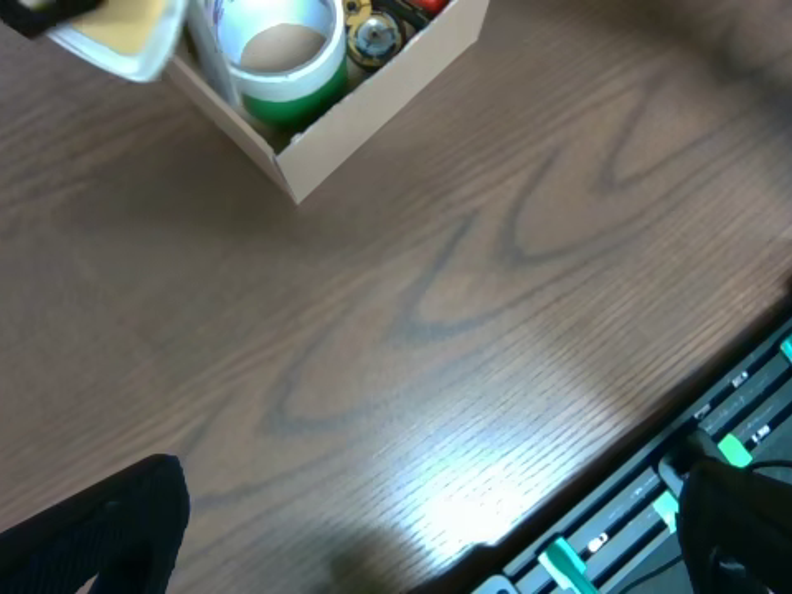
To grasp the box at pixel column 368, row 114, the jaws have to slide left.
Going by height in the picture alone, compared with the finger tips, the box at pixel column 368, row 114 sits higher.
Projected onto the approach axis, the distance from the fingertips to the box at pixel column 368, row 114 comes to 30.7 cm.
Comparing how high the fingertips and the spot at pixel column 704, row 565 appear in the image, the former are higher.
